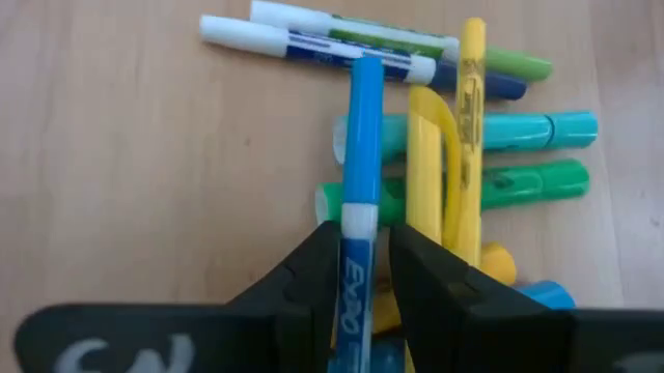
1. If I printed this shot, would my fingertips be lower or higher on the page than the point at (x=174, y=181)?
Lower
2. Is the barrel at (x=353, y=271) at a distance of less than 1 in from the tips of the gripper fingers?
Yes
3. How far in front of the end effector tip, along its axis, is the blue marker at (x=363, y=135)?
8 mm
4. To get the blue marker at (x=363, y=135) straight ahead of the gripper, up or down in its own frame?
Up
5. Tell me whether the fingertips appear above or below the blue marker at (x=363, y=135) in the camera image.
Below
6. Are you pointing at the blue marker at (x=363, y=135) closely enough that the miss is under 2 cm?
No
